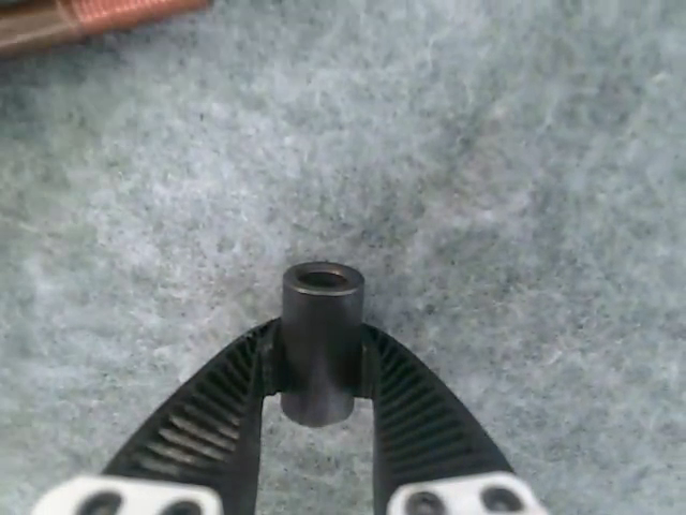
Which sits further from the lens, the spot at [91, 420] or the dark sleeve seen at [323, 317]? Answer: The spot at [91, 420].
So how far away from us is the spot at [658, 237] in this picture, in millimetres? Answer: 126 mm.
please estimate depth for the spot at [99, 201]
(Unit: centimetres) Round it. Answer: 12 cm.
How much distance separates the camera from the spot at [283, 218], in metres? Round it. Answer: 0.12 m.
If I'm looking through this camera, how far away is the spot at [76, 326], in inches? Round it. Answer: 5 in.
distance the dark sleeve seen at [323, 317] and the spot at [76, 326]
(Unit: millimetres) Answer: 72 mm.
